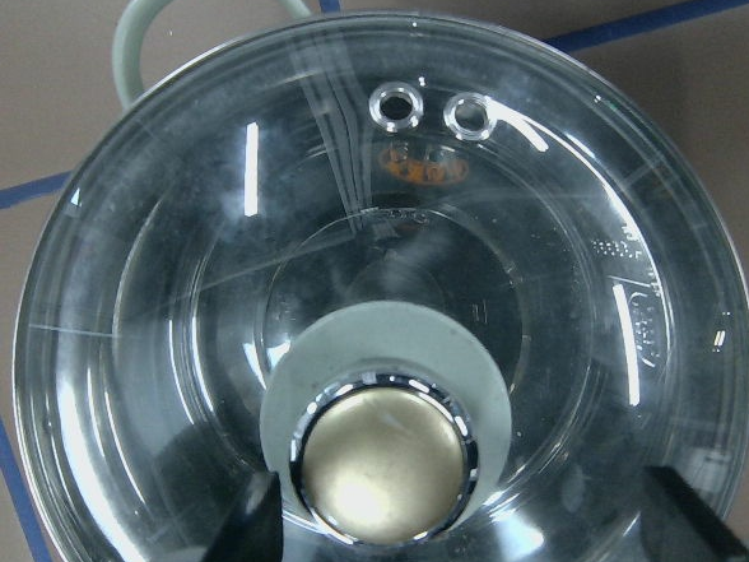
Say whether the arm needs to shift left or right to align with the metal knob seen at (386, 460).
Left for the metal knob seen at (386, 460).
